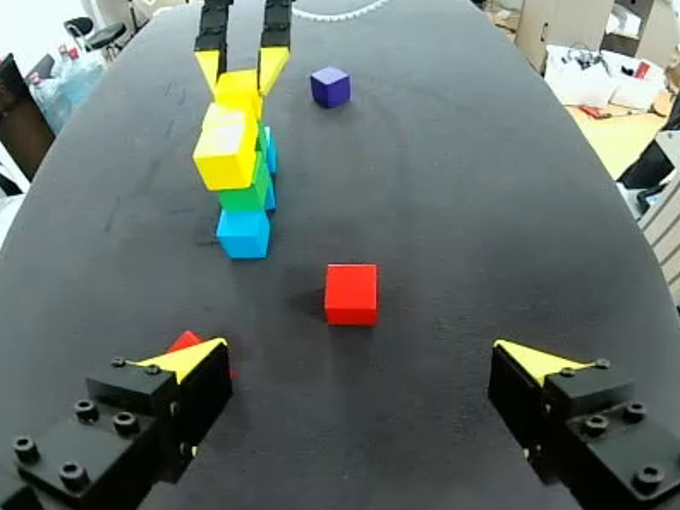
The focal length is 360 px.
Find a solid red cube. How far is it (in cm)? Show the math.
Location: (351, 282)
Edge pixels: (351, 265), (351, 325)
Apparent size = 325 - 265 = 60 px
True size ~ 3.8 cm
Depth = focal length * true size / apparent size = 360 * 3.8 / 60 = 22.8 cm
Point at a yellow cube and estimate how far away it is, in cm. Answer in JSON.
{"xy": [229, 136], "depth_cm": 21.4}
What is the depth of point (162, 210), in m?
0.29
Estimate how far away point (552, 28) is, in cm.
159.2
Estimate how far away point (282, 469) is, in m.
0.17
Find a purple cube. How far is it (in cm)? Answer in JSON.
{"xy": [328, 81], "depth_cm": 35.4}
